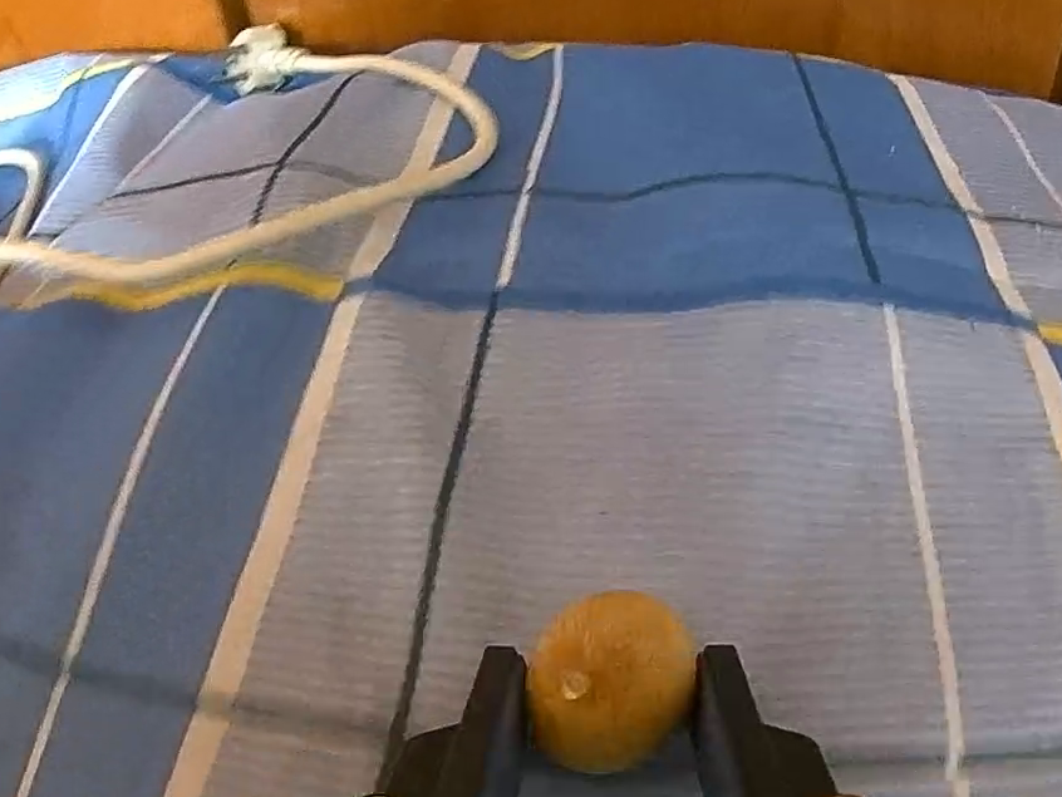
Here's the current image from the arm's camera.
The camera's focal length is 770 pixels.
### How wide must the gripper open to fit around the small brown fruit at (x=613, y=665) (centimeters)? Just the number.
2.4

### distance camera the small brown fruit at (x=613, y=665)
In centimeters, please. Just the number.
10.6

